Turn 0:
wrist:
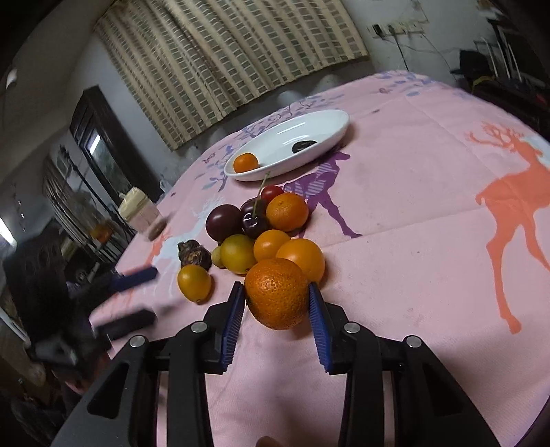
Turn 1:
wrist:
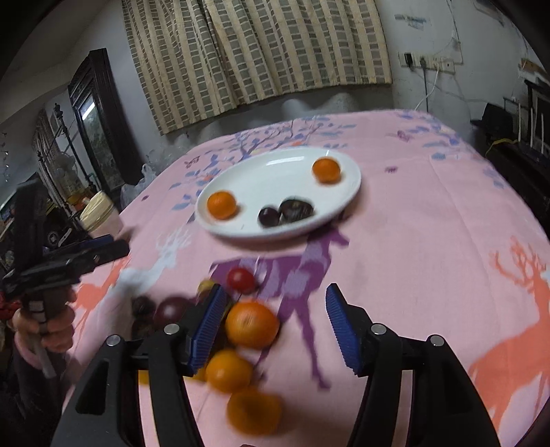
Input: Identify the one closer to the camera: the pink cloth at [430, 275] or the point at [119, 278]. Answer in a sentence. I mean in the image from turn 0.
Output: Of the pink cloth at [430, 275] and the point at [119, 278], the lower depth value goes to the pink cloth at [430, 275].
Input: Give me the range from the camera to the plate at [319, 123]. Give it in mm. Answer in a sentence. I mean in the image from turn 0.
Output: From the lens, the plate at [319, 123] is about 394 millimeters away.
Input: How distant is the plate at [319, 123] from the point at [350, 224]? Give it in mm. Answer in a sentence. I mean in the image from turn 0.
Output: The distance from the point at [350, 224] to the plate at [319, 123] is 307 millimeters.
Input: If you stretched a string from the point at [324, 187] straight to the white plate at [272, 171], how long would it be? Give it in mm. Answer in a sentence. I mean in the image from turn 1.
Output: The point at [324, 187] and the white plate at [272, 171] sit about 125 millimeters from each other.
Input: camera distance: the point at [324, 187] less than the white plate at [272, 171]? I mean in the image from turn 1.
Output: yes
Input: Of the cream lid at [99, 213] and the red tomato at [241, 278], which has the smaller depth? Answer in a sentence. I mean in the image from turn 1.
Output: Out of the cream lid at [99, 213] and the red tomato at [241, 278], closest to the camera is the red tomato.
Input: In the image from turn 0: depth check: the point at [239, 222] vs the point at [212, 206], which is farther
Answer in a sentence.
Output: Between the point at [239, 222] and the point at [212, 206], the one lying at greater depth is the point at [212, 206].
